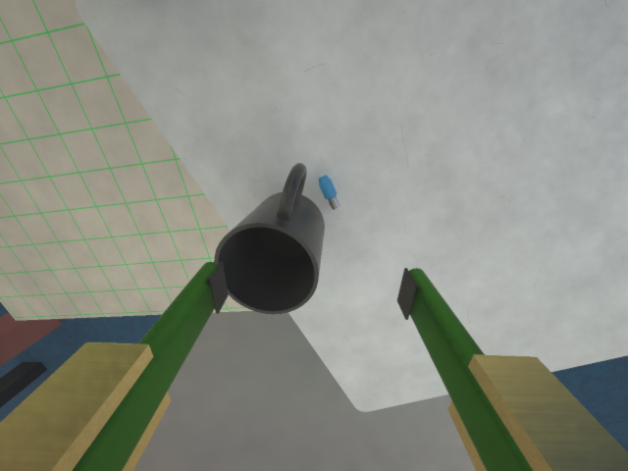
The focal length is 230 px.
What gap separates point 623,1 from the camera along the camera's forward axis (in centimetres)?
16.1

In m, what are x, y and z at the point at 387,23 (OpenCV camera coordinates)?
(0.056, -0.164, 0.177)

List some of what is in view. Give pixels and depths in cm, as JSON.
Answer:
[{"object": "plug", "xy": [329, 191], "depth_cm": 22.0}, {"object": "mug", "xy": [272, 254], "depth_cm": 25.6}]

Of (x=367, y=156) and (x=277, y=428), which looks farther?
(x=277, y=428)

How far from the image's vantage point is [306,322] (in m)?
0.305

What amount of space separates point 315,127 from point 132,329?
6.093 ft

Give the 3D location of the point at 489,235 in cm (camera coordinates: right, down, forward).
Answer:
(18.0, -0.1, 23.6)

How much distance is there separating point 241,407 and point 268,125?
2.041 ft

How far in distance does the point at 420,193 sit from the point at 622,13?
17.6 cm

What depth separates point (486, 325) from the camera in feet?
0.922

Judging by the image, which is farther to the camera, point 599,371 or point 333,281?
point 599,371

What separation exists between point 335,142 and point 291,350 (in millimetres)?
632

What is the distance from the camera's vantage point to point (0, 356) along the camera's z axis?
123.4cm

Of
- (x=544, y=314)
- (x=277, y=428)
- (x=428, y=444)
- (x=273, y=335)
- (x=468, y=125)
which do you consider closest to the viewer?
(x=468, y=125)

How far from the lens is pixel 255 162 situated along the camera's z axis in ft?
0.748

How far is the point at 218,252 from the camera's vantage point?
164 mm

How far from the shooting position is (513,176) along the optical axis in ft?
0.696

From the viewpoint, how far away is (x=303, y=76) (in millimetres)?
196
